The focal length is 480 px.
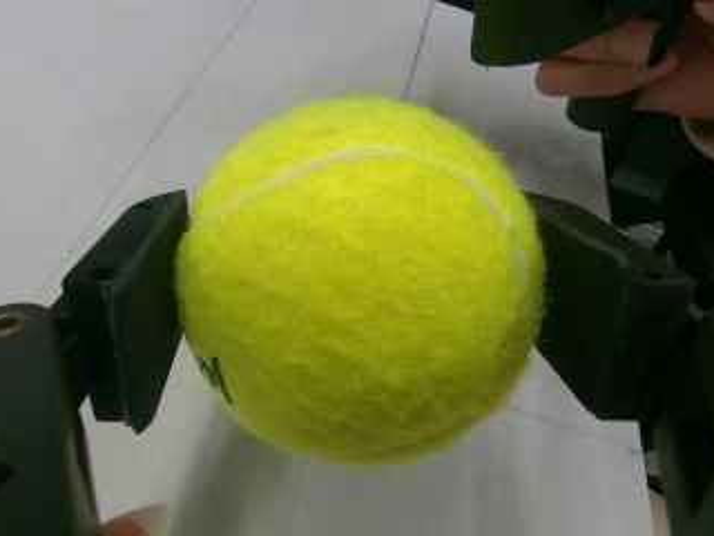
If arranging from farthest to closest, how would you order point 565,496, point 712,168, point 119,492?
point 712,168 > point 565,496 > point 119,492

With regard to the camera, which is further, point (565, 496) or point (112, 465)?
point (565, 496)

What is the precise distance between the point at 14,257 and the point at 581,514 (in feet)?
0.620

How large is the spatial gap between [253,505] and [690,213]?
0.231m

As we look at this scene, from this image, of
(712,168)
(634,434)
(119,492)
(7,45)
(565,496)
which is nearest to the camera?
(119,492)

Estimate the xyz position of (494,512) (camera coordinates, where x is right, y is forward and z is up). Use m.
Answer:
(0.039, 0.141, -0.070)

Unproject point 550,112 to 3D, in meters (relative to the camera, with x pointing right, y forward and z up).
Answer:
(0.103, 0.268, 0.084)

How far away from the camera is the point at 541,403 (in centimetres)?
16.7

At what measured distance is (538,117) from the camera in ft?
0.864

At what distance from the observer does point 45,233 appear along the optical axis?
0.149m

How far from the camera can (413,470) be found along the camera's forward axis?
14.1 cm

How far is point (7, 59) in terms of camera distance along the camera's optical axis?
0.188 meters

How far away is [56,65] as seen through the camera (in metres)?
0.193

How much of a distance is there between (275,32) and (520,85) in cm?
13.8

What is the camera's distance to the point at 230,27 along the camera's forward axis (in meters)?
0.239

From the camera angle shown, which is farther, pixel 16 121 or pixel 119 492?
pixel 16 121

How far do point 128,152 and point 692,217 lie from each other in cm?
24.9

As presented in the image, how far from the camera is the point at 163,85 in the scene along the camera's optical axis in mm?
203

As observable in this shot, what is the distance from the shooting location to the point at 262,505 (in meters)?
0.123

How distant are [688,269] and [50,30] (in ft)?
1.007

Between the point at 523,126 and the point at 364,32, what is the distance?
0.099 m

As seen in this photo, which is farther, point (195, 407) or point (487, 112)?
point (487, 112)

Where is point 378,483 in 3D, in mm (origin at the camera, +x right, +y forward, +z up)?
(6, 136, -60)
